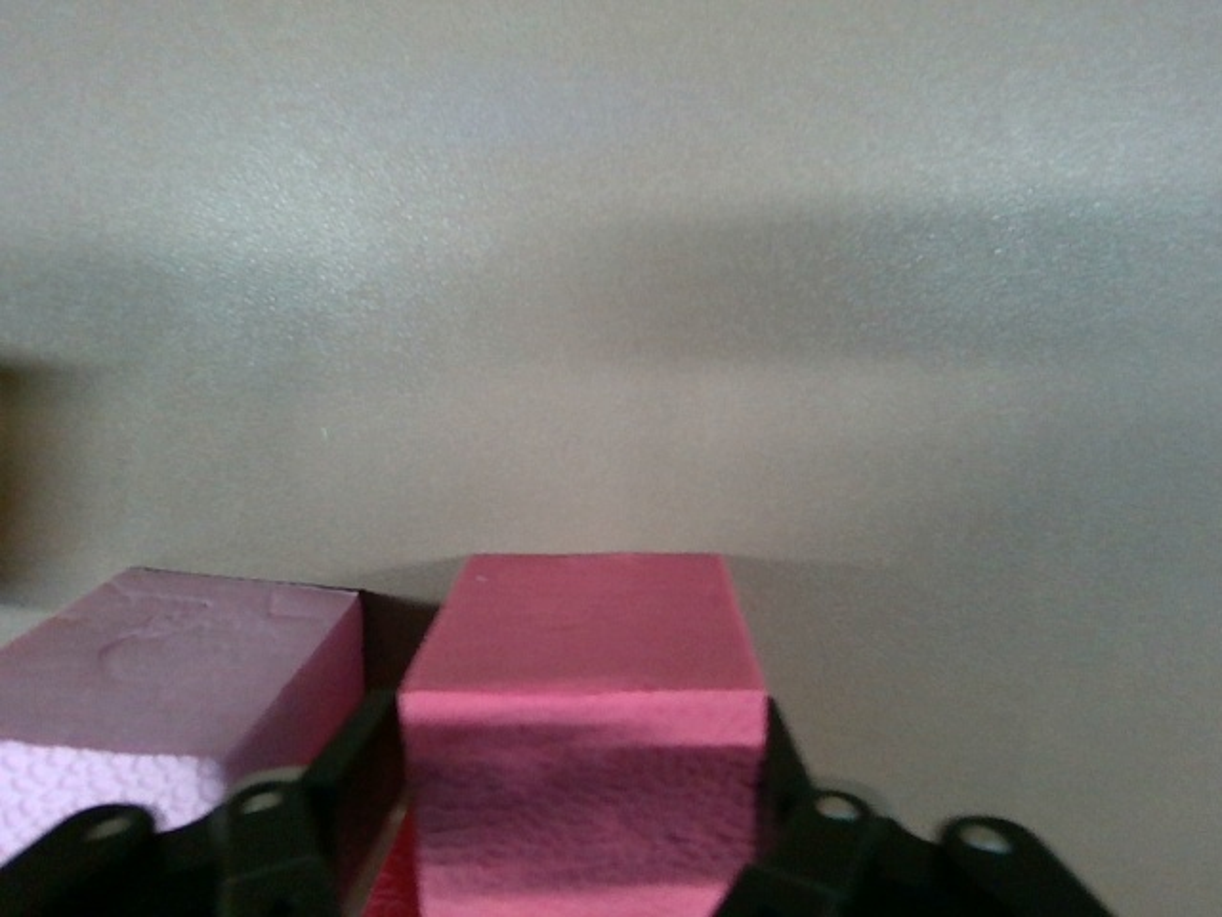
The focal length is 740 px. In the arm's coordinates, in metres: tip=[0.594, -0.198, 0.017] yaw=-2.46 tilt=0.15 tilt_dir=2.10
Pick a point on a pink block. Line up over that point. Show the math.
Pink block: at (573, 747)
Going straight down, the gripper lands at: (570, 746)
Gap right in the picture ≈ 0.006 m
Gap up in the picture ≈ 0.026 m
Picture right, in the arm's axes = (cos(yaw), sin(yaw)) = (cos(-2.46), sin(-2.46)) = (-0.777, -0.630)
Picture up, in the arm's axes = (-sin(yaw), cos(yaw)) = (0.630, -0.777)
Move = gap right * picture right + gap up * picture up = 0.006 * (-0.777, -0.630) + 0.026 * (0.630, -0.777) = (0.012, -0.024) m
Target = tip + move = (0.594, -0.198) + (0.012, -0.024) = (0.606, -0.222) m
Length of the move = sqrt(0.012^2 + (-0.024)^2) = 0.027 m
Lined up to begin with (within 0.02 m)? 0.027 >= 0.02, so no
